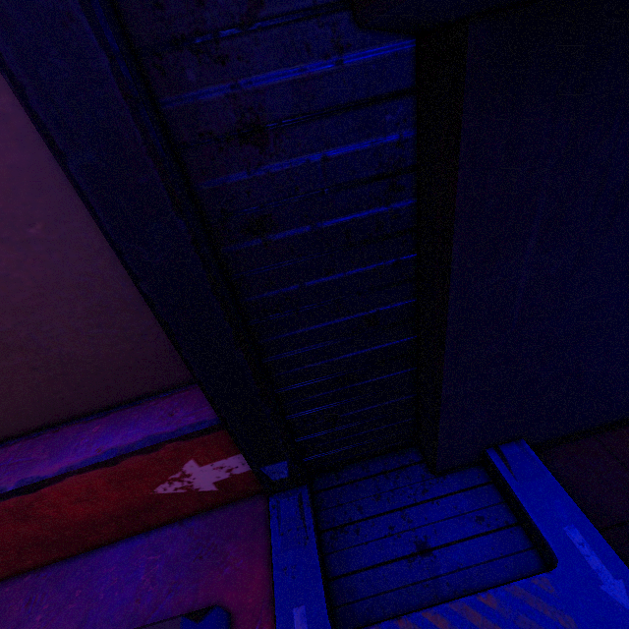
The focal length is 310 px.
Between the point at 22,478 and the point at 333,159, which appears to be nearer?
the point at 333,159

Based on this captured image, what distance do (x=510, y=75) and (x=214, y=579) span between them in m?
4.08

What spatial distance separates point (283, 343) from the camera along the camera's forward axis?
89.4 inches

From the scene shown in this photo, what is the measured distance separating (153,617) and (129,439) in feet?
5.14

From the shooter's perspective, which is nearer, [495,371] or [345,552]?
[495,371]

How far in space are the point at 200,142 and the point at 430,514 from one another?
339 centimetres

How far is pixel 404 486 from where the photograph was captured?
10.2 feet

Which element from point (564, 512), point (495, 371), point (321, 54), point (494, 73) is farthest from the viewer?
point (564, 512)

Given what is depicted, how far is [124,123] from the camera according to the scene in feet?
4.03

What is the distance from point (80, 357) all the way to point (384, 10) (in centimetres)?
305

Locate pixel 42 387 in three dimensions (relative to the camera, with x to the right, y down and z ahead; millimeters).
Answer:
(-2351, 633, 2721)

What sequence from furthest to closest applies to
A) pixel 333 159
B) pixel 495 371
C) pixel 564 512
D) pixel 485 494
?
pixel 485 494, pixel 564 512, pixel 495 371, pixel 333 159

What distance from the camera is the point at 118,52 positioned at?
3.68 ft

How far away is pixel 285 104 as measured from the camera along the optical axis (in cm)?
147

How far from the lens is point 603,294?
6.77 ft

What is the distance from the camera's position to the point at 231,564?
2918 millimetres

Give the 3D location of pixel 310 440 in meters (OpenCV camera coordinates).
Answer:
(-0.04, 1.20, 3.00)

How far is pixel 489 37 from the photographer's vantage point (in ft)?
3.82

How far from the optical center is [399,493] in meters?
3.05

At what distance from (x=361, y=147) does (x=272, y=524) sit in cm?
307

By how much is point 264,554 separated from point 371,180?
3301mm

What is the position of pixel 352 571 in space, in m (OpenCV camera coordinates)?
(0.32, 2.17, 2.65)
